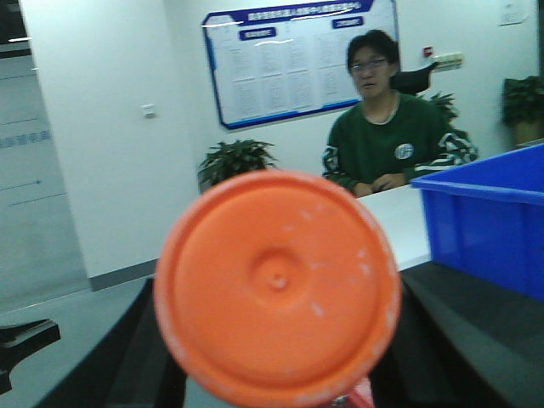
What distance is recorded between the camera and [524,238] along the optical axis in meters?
0.637

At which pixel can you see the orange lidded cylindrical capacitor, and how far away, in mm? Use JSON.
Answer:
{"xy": [278, 285], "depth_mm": 91}

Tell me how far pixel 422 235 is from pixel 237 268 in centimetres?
101.3

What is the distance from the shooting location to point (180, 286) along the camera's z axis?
0.089m

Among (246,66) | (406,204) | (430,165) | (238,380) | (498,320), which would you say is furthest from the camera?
(246,66)

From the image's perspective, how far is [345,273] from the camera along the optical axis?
90mm

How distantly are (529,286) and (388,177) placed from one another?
3.327 feet

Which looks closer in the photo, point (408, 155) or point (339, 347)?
point (339, 347)

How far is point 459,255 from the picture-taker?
2.648 ft

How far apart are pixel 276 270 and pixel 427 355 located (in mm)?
35

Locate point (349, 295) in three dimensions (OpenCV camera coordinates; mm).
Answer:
(17, 22, 88)

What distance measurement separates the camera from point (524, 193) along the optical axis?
0.608 metres

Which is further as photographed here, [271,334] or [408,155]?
[408,155]

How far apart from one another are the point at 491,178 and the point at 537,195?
283 millimetres

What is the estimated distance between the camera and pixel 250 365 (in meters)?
0.082

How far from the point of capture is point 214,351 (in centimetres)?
8.3

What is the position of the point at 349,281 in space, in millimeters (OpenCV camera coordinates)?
(17, 20, 89)

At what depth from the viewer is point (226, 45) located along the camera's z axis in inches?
130.31
